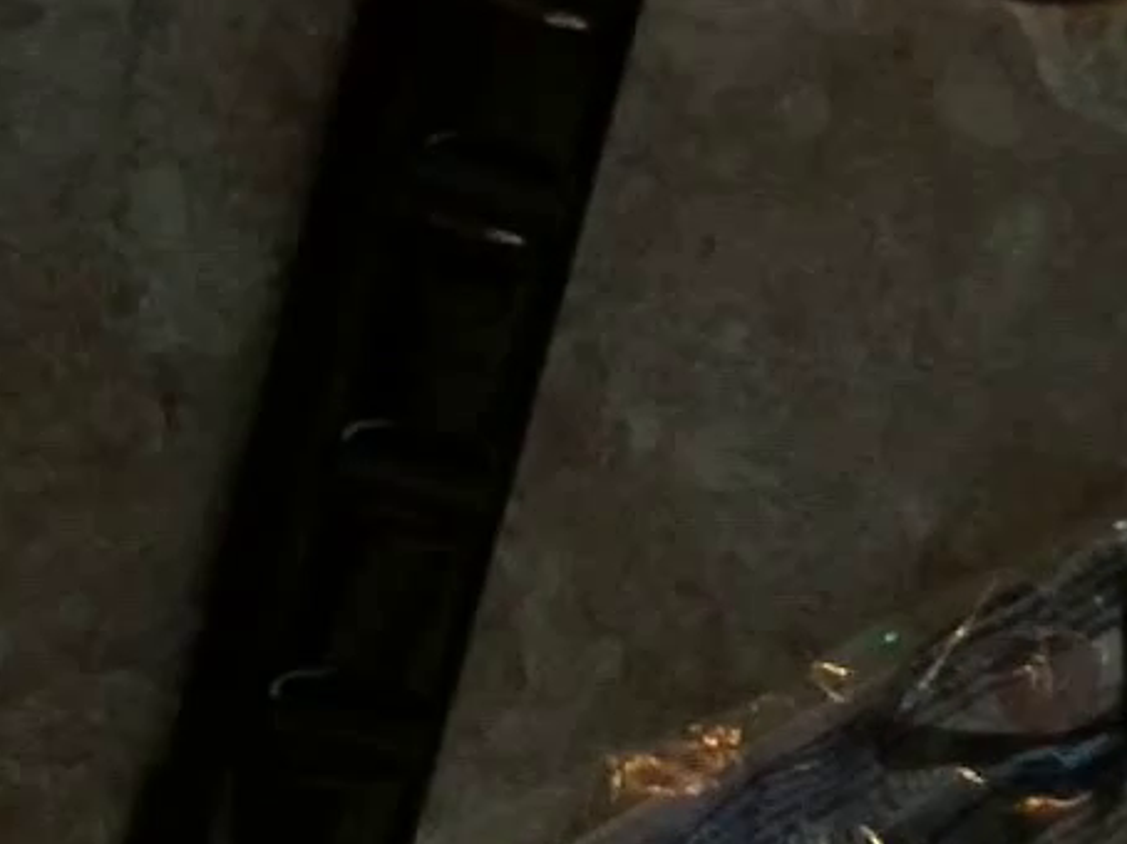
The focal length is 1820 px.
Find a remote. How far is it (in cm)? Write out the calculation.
Position in the image: (428, 395)
Endpoints: (264, 375), (523, 446)
Size in pixels = √((523 − 264)² + (446 − 375)²) = 269 px
Actual size ≈ 4.7 cm
Depth = focal length × actual size / size in pixels = 1820 × 4.7 / 269 = 31.8 cm
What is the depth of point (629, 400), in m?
0.354
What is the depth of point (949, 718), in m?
0.370
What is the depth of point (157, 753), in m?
0.338
